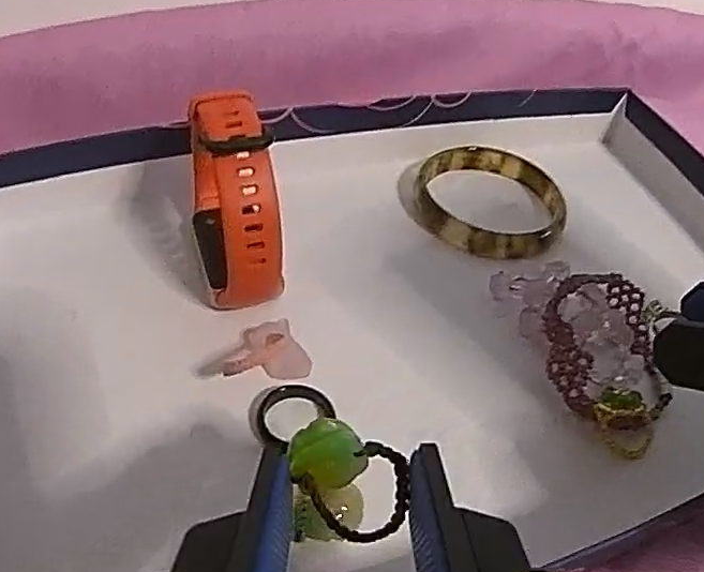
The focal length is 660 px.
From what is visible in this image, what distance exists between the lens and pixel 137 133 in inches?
9.08

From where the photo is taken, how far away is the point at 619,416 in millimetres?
178

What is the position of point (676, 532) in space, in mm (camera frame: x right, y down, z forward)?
(94, 71, 165)

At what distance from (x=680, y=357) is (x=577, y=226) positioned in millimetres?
108

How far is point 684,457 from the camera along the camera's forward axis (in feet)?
0.603

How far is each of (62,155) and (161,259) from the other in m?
0.056

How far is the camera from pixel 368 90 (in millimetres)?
325

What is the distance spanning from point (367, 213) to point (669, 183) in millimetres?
144

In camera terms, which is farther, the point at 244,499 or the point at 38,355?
the point at 38,355

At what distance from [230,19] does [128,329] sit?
0.548ft

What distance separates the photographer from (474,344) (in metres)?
0.210

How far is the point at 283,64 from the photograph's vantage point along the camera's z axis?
0.996 feet

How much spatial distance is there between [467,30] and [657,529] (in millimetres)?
270

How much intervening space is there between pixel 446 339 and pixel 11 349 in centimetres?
13.9

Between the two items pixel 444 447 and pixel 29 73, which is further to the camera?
pixel 29 73

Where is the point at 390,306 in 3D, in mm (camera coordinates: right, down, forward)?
(13, 7, 217)

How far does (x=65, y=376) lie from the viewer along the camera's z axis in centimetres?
18.4

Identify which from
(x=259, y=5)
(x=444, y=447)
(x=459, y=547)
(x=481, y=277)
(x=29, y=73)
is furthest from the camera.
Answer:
(x=259, y=5)

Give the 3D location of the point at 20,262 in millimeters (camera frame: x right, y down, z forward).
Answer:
(-118, -9, 215)

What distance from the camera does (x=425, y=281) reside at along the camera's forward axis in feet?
0.744

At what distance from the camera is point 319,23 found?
0.995ft

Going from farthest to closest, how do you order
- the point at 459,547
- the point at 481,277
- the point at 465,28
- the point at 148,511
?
the point at 465,28, the point at 481,277, the point at 148,511, the point at 459,547

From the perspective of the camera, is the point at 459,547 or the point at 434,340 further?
the point at 434,340
